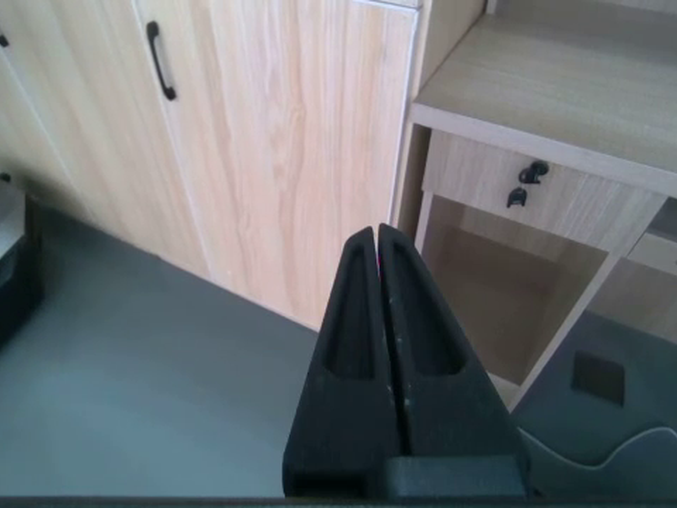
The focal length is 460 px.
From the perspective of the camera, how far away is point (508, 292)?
3.539 feet

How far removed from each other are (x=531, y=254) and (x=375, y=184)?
23.79 inches

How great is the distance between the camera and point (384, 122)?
25.14 inches

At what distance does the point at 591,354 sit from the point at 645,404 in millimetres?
141

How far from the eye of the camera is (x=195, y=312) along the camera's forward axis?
3.692 ft

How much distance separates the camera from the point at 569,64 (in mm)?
675

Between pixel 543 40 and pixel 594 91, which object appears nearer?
pixel 594 91

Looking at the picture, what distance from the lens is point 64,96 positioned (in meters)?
0.910

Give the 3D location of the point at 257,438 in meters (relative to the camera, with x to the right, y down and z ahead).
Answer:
(-0.164, 0.382, 0.954)

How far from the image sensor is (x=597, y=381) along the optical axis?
107.6 centimetres

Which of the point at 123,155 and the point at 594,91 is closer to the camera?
the point at 594,91

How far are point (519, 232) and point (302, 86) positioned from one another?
68.8cm

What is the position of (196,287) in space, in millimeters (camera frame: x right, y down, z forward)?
(-351, 88, 1170)

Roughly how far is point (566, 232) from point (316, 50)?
40.9 centimetres

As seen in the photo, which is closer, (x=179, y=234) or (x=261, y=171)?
(x=261, y=171)

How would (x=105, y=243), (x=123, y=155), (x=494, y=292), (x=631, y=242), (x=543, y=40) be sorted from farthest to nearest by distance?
(x=105, y=243) > (x=494, y=292) > (x=123, y=155) > (x=543, y=40) > (x=631, y=242)

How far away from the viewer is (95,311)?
112.3 cm

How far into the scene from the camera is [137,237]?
3.757 ft

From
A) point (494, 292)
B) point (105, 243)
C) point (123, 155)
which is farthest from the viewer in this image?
point (105, 243)

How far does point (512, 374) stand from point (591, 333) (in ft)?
1.058

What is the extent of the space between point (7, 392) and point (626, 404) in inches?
53.46

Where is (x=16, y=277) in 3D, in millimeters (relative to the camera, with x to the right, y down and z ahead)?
(-720, 54, 1044)

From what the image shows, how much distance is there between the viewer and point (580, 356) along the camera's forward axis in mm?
1113
